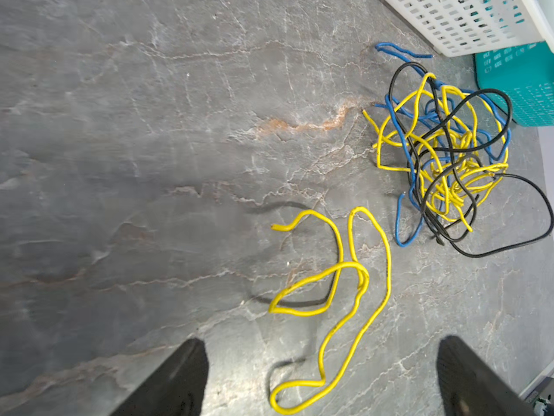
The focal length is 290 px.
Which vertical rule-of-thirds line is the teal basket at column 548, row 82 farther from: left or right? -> left
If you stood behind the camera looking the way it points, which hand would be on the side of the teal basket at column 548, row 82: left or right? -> right
